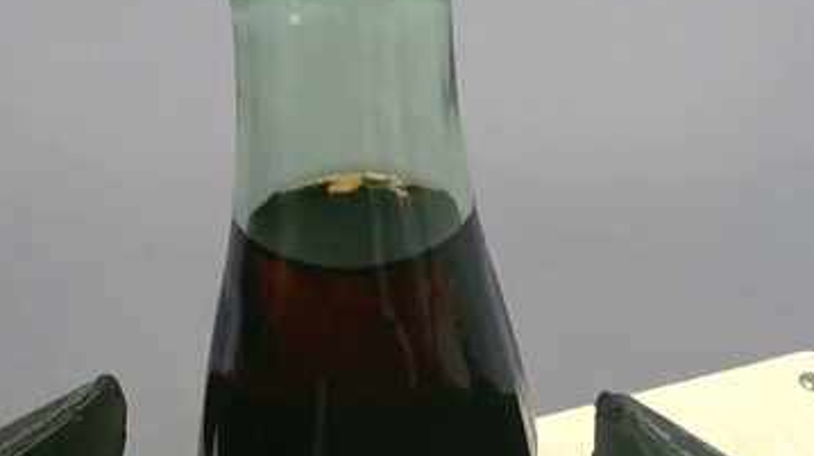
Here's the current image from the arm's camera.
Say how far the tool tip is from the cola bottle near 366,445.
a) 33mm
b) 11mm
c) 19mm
a
